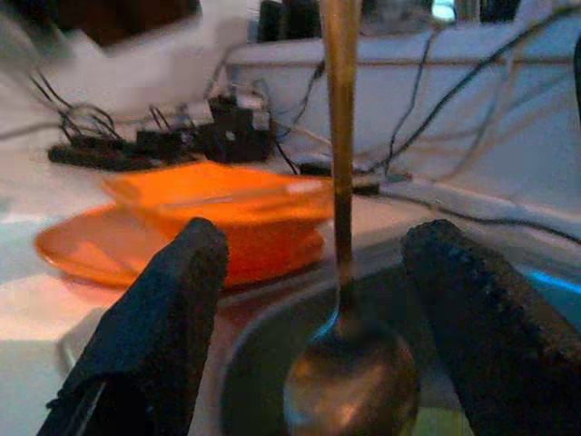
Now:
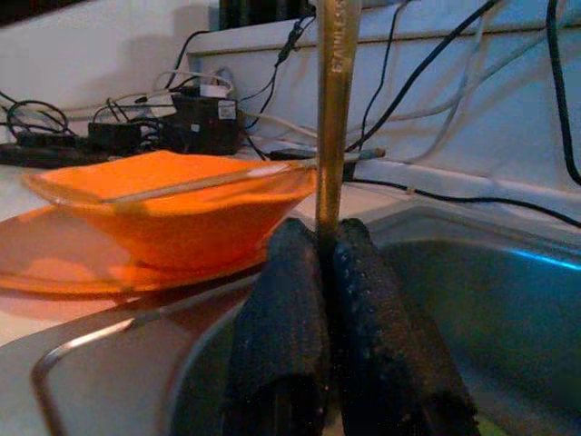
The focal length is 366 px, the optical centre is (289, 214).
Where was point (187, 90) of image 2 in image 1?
[224, 100]
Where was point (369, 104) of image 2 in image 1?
[398, 123]
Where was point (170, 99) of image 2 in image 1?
[208, 108]
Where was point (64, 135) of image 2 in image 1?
[112, 139]
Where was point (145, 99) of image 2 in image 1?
[185, 107]
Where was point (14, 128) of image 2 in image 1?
[68, 130]
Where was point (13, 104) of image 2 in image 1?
[68, 108]
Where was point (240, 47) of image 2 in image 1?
[277, 62]
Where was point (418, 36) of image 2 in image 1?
[451, 62]
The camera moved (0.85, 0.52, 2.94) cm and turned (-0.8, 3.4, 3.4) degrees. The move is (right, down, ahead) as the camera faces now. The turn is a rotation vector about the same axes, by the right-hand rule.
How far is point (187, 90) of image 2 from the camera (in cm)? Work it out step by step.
Match in image 1: (224, 100)
Lens distortion: small
Corrected for the turn = (224, 100) rotated by (0.8, -3.4, -3.4) degrees = (194, 98)
Shift in y = 98 - 90 = 8 px, too small to triangulate
Estimated depth ≈ 69.9 cm
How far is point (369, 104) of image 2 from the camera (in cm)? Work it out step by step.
Match in image 1: (398, 123)
Lens distortion: small
Corrected for the turn = (398, 123) rotated by (0.8, -3.4, -3.4) degrees = (369, 113)
Shift in y = 113 - 104 = 9 px, too small to triangulate
Estimated depth ≈ 50.6 cm
